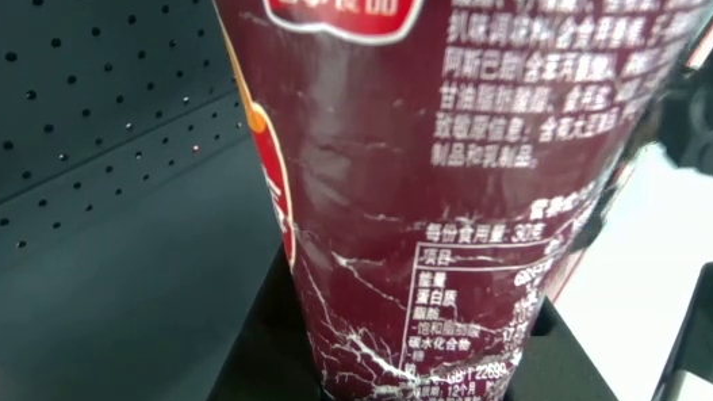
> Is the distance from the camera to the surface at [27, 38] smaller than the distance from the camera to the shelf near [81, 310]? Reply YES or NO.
YES
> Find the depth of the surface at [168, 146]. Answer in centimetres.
36.9
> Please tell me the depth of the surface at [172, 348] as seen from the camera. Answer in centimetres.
29.6
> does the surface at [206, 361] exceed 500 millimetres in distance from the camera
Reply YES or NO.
NO
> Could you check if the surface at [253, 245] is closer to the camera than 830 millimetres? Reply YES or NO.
YES
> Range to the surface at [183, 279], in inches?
13.1
